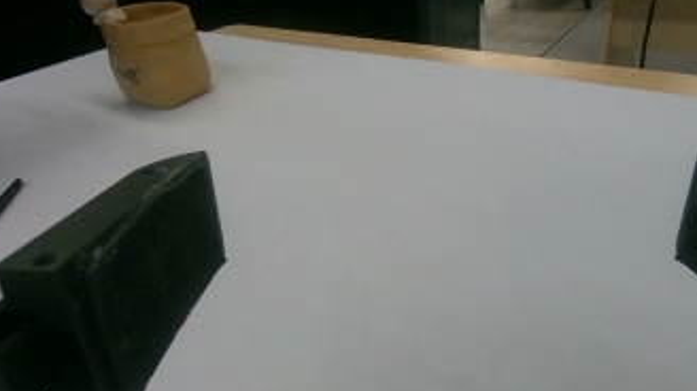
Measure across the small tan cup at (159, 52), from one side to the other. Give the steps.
Actual size ≈ 7.5 cm
Opposite edges: (114, 68), (198, 40)
Apparent size = √((198 - 114)² + (68 - 40)²) = 89 px
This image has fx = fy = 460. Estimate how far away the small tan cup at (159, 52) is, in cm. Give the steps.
Distance from the camera = focal length · actual size / apparent size = 460 · 7.5 / 89 = 38.8 cm
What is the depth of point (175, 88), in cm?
40.7
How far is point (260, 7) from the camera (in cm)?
141.9
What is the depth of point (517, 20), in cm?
306.4
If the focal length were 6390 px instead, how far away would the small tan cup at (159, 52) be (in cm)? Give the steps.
Distance from the camera = focal length · actual size / apparent size = 6390 · 7.5 / 89 = 538.5 cm
